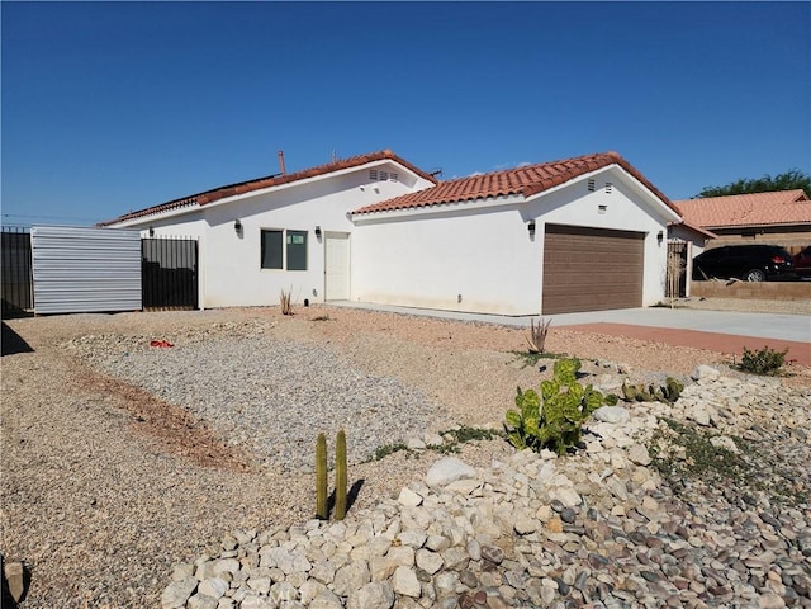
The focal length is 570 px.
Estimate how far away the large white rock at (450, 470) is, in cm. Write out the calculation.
Edges: (425, 482), (474, 469)
Actual span ≈ 38.9 cm
Span in the image = √((474 − 425)² + (482 − 469)²) = 51 px
Depth = focal length × actual span / span in the image = 570 × 38.9 / 51 = 434.8 cm
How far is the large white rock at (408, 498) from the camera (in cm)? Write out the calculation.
Edges: (399, 492), (420, 504)
Actual span ≈ 17.2 cm
Span in the image = √((420 − 399)² + (504 − 492)²) = 24 px
Depth = focal length × actual span / span in the image = 570 × 17.2 / 24 = 408.5 cm
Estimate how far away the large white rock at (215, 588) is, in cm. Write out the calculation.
Edges: (197, 588), (229, 588)
Actual span ≈ 17.0 cm
Span in the image = 229 − 197 = 32 px
Depth = focal length × actual span / span in the image = 570 × 17.0 / 32 = 302.8 cm
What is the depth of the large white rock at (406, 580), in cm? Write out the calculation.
Edges: (406, 566), (406, 596)
Actual span ≈ 17.3 cm
Span in the image = 596 − 566 = 30 px
Depth = focal length × actual span / span in the image = 570 × 17.3 / 30 = 328.7 cm
